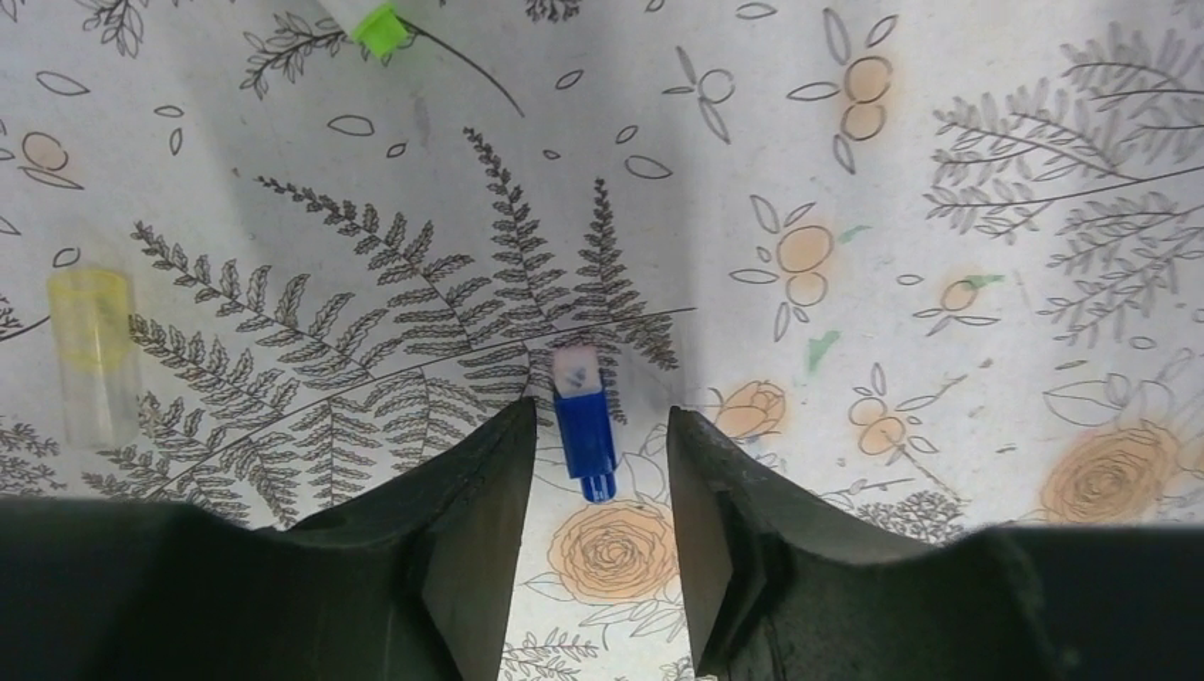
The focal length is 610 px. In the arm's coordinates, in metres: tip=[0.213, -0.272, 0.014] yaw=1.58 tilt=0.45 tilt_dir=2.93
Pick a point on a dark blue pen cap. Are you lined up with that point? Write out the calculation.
Dark blue pen cap: pixel (582, 417)
Spot straight below the gripper: (595, 423)
Gap right in the picture ~ -0.003 m
Gap up in the picture ~ 0.001 m
Picture right, in the arm's axes = (cos(yaw), sin(yaw)) = (cos(1.58), sin(1.58)) = (-0.009, 1.000)
Picture up, in the arm's axes = (-sin(yaw), cos(yaw)) = (-1.000, -0.009)
Move = gap right * picture right + gap up * picture up = -0.003 * (-0.009, 1.000) + 0.001 * (-1.000, -0.009) = (-0.001, -0.003) m
Goal = tip + move = (0.213, -0.272) + (-0.001, -0.003) = (0.212, -0.275) m
Length of the move = sqrt((-0.001)**2 + (-0.003)**2) = 0.003 m
Lined up (within 0.02 m)? 0.003 < 0.02, so yes
